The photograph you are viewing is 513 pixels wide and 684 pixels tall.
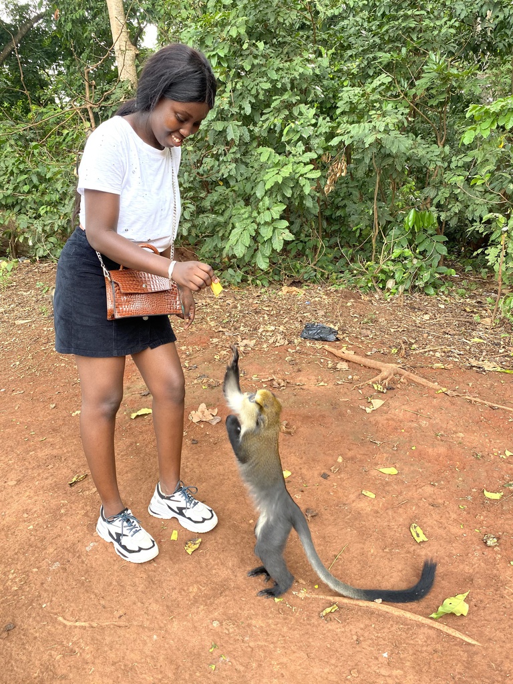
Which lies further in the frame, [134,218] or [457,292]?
[457,292]

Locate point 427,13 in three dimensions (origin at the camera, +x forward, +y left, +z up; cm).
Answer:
(582, -203, 391)

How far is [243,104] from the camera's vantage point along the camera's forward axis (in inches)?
218

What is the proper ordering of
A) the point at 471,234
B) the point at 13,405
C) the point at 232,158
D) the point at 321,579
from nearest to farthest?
the point at 321,579 → the point at 13,405 → the point at 232,158 → the point at 471,234

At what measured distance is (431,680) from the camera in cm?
189

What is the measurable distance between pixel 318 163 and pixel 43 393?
4377mm

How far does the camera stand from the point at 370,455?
325cm

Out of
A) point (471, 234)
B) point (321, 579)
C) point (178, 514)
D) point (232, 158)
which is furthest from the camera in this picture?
point (471, 234)

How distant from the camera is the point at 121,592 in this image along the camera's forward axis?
2.27 meters

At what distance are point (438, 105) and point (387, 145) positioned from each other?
1619mm

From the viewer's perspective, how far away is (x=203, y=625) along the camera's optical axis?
2113mm

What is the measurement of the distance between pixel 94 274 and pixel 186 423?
1.84 meters

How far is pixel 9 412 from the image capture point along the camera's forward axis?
3.95 meters

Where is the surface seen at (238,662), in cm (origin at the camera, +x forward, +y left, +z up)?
(196, 7, -129)

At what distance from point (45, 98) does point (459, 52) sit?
6.58 metres

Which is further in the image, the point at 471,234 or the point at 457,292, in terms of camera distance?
the point at 471,234

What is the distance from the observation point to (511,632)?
2082 millimetres

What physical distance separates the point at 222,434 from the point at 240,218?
2979mm

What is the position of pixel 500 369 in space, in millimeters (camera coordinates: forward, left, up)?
(4320, -2157, -239)

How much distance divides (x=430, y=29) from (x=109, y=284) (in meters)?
5.82

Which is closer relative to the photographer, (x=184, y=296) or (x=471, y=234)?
(x=184, y=296)

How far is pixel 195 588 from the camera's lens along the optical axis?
7.54 ft

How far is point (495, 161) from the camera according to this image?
216 inches
